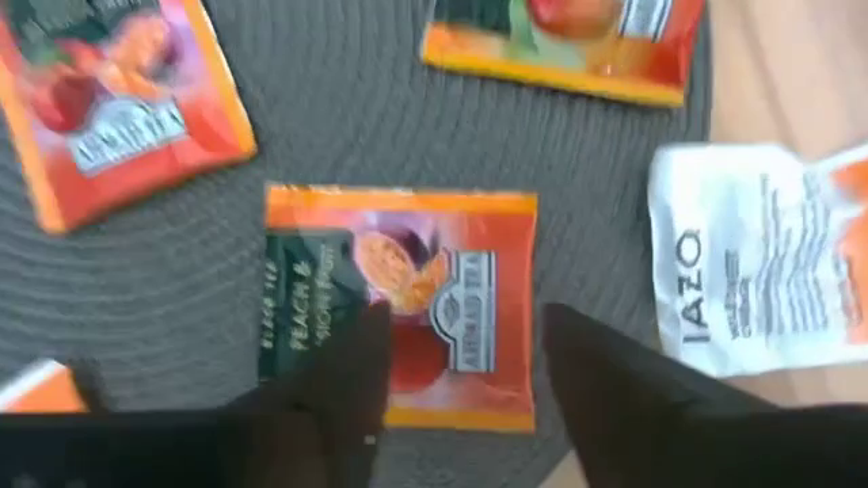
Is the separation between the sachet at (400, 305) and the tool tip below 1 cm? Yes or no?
No.
